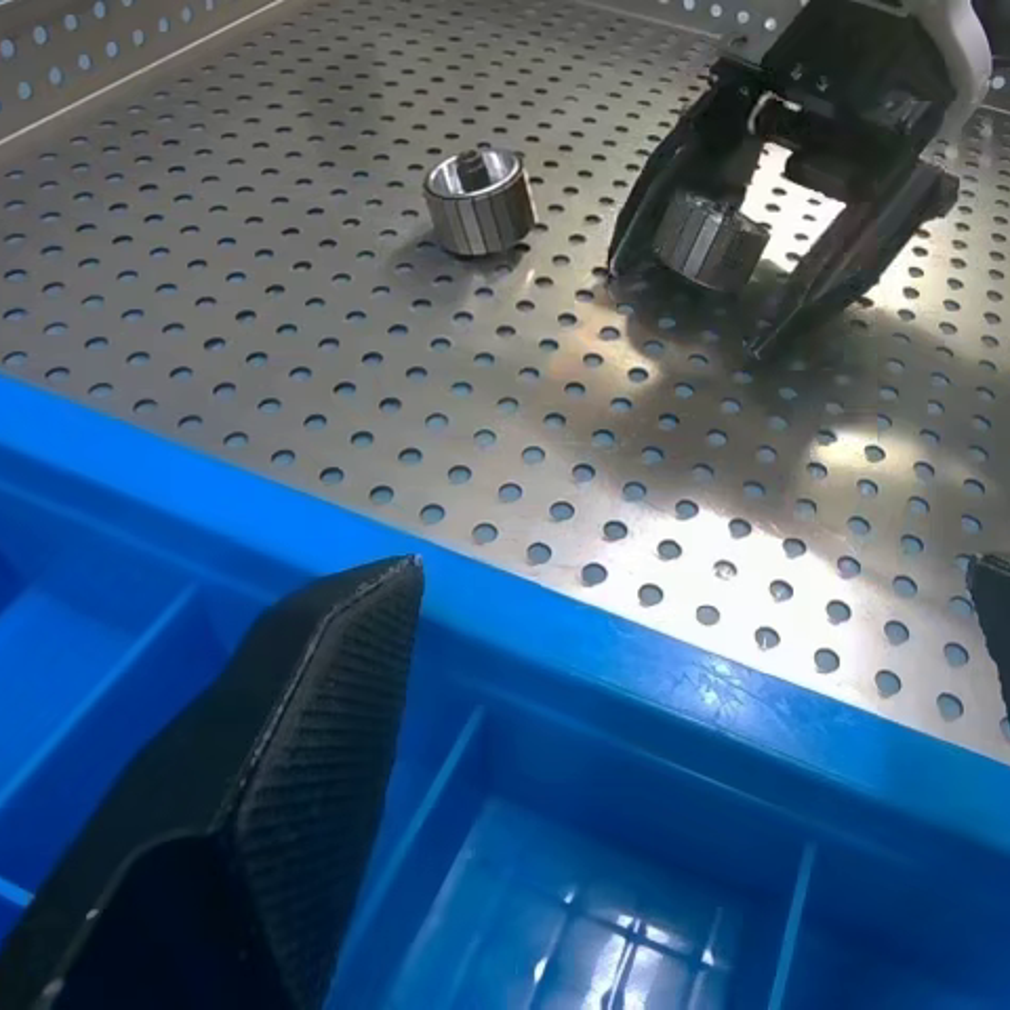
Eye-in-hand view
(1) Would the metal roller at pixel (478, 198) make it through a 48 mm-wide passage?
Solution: Yes.
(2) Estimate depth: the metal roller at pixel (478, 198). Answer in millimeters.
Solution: About 271 mm from the camera.
